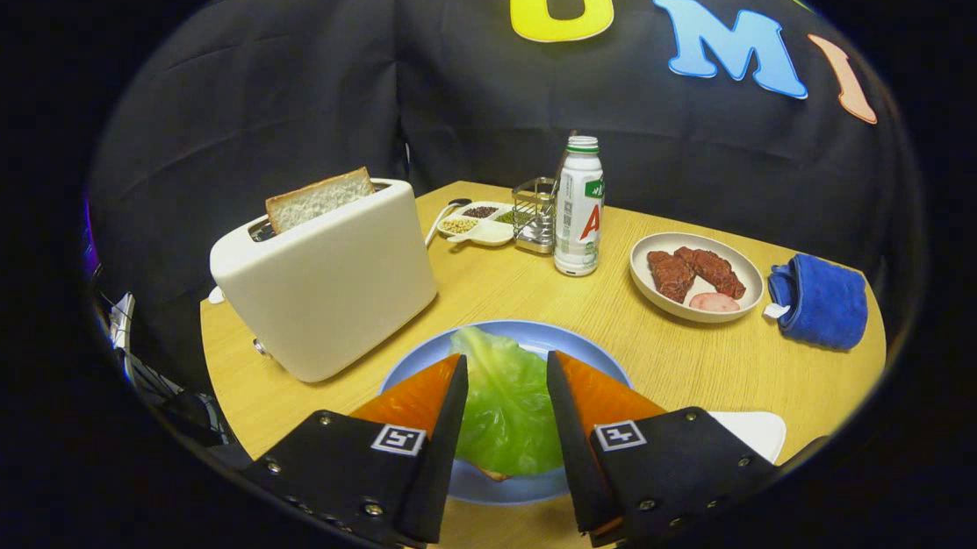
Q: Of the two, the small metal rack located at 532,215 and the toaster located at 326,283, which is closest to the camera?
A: It's the toaster.
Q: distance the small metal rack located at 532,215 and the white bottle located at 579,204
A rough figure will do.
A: My estimate is 0.12 m.
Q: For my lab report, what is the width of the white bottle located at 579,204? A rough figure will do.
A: It measures about 0.06 m.
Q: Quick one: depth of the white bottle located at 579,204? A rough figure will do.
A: That's 0.34 m.
